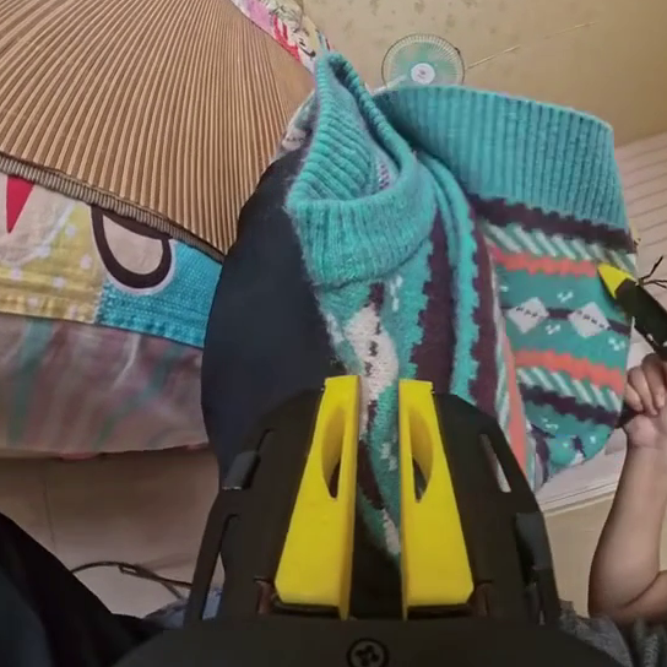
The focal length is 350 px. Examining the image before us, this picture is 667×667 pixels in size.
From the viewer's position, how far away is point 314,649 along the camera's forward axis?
41 millimetres

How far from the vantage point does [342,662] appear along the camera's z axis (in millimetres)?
38

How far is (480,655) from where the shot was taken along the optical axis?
0.035 metres

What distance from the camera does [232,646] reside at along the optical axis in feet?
0.135

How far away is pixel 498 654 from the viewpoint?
3.5 cm
